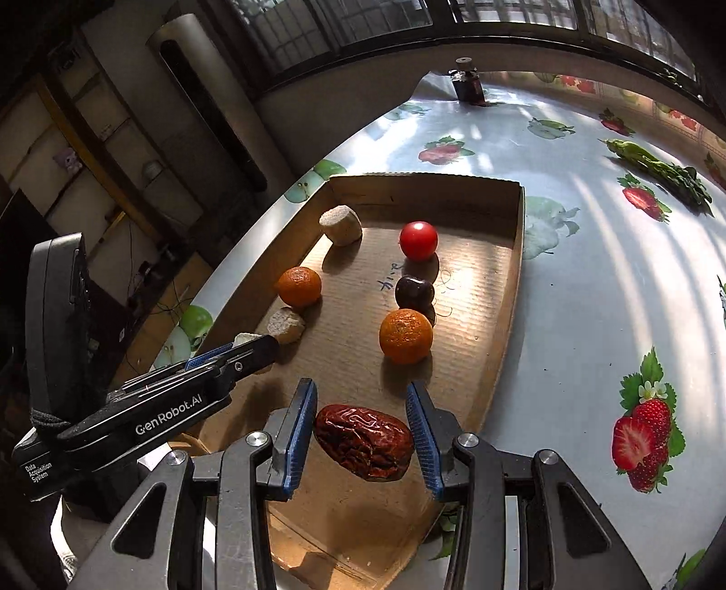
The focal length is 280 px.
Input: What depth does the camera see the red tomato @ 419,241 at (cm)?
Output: 19.5 centimeters
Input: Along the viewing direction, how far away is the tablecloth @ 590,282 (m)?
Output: 0.152 meters
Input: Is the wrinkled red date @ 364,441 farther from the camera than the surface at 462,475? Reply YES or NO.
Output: YES
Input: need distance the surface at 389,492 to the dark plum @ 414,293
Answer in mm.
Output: 123 millimeters
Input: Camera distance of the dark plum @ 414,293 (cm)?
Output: 17.6 centimeters
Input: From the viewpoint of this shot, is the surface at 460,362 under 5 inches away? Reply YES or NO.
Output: NO
